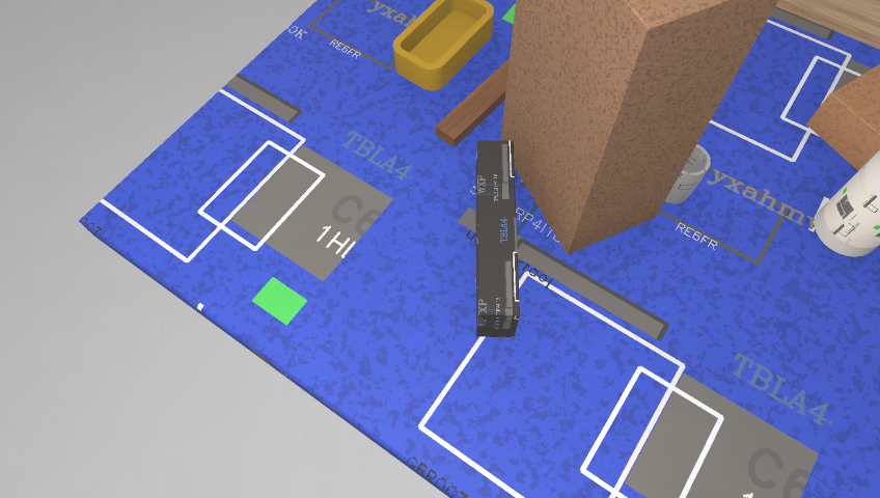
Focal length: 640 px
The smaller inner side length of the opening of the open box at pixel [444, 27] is 40mm.
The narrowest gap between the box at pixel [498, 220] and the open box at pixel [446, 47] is 96mm.
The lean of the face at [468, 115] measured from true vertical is 89 degrees.
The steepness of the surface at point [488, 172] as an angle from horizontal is 0 degrees.
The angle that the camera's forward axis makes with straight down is 27 degrees.
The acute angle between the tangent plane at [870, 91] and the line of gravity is 90 degrees.
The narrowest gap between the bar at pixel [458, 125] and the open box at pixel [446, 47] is 30mm.
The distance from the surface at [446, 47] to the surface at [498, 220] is 216mm.
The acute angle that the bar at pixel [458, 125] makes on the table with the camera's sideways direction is 49 degrees.
